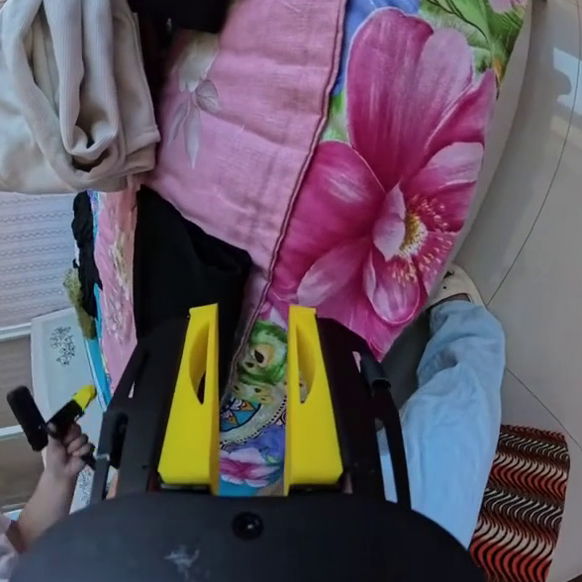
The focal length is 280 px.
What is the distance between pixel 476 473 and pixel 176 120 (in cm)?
63.2

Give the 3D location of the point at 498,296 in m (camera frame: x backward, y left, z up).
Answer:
(-0.657, -0.573, -0.007)

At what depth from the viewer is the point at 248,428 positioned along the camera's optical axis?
379mm

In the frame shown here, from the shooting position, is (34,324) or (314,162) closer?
(314,162)

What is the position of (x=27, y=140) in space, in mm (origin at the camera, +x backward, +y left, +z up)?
(-243, 360, 225)

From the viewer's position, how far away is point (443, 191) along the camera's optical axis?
200mm

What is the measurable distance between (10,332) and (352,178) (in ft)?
10.18

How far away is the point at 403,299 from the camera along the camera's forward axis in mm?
256

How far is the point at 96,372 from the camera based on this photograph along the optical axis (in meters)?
1.74

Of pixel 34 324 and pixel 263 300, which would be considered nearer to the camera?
pixel 263 300

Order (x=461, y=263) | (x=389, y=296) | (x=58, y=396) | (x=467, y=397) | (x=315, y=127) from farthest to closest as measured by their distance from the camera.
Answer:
(x=58, y=396) → (x=461, y=263) → (x=467, y=397) → (x=389, y=296) → (x=315, y=127)

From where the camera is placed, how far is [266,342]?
0.29 metres

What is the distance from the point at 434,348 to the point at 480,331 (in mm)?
132

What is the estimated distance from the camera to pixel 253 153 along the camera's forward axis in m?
0.23

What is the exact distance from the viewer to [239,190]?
0.801 ft

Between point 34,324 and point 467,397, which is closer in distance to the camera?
point 467,397

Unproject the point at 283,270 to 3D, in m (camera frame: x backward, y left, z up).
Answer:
(-0.253, 0.007, 0.018)

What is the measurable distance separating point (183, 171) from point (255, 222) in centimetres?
13.5

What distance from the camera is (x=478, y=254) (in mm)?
677

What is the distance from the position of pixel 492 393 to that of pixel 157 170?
2.293 feet

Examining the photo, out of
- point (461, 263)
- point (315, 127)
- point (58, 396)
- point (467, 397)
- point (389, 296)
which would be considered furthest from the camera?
point (58, 396)

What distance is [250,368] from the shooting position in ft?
1.04

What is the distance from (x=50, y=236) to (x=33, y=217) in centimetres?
23.1
